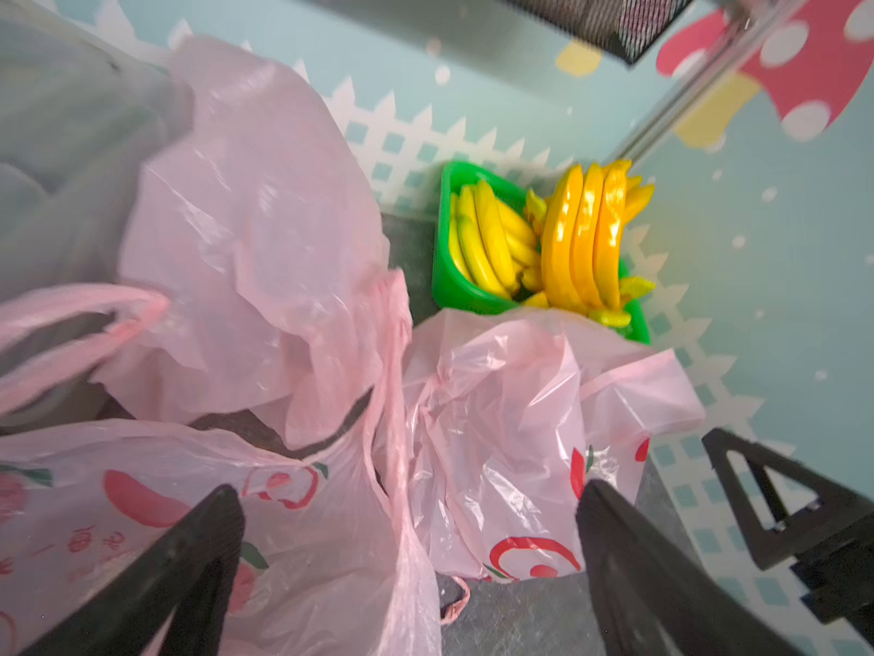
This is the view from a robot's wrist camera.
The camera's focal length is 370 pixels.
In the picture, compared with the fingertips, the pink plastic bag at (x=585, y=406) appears higher.
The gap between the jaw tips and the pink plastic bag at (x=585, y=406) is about 25.6 centimeters.
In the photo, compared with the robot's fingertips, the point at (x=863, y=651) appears lower.
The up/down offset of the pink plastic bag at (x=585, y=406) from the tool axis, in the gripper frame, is 11.0 centimeters down.
